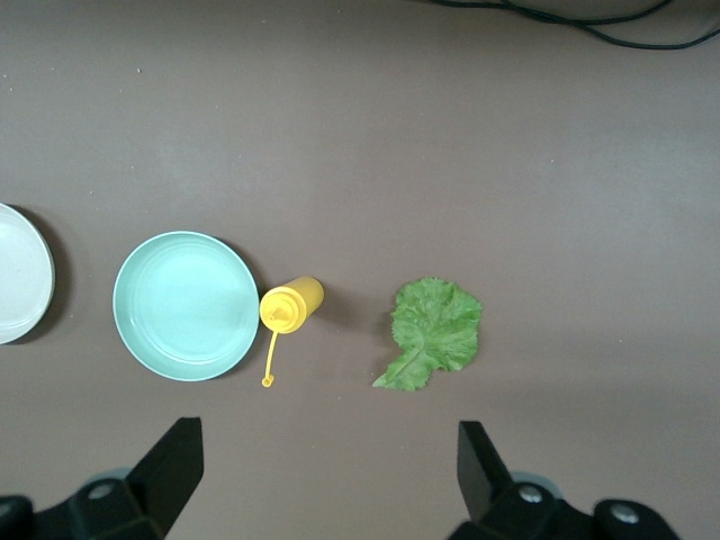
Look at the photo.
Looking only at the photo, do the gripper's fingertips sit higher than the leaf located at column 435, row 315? No.
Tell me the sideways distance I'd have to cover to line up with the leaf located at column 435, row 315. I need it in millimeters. Around 108 mm to the right.
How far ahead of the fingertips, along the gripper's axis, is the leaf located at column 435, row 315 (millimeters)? Close to 388 mm.
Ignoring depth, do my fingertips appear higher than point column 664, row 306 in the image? No.
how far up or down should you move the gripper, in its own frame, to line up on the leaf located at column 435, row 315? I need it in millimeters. Move the gripper 41 mm down.
